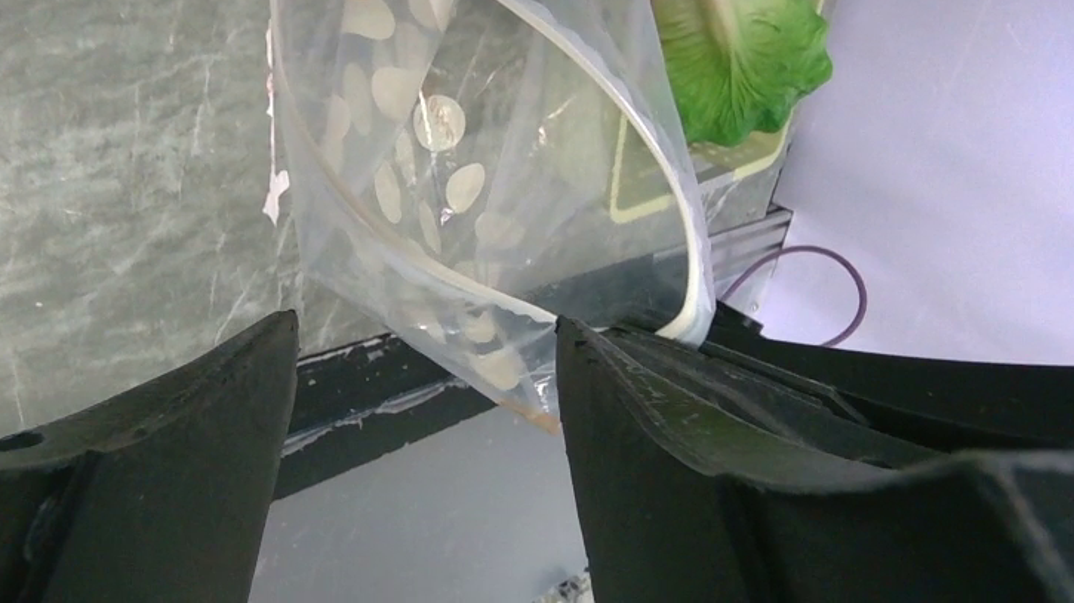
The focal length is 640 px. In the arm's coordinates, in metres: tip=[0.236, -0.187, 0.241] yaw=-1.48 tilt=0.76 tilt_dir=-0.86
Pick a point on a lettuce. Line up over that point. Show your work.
Lettuce: pixel (738, 40)
Where the gripper would land: (154, 111)
Gap right in the image ≈ 0.336 m
Gap up in the image ≈ 0.018 m
Image right, in the arm's axes = (cos(yaw), sin(yaw)) = (cos(-1.48), sin(-1.48)) = (0.091, -0.996)
Image up, in the arm's axes = (-sin(yaw), cos(yaw)) = (0.996, 0.091)
Move = gap right × image right + gap up × image up = 0.336 × (0.091, -0.996) + 0.018 × (0.996, 0.091) = (0.049, -0.333) m
New position = tip + move = (0.236, -0.187) + (0.049, -0.333) = (0.285, -0.520) m
Length of the move = √(0.049² + (-0.333)²) = 0.337 m
Lined up before the move (within 0.02 m)? 0.337 ≥ 0.02, so no
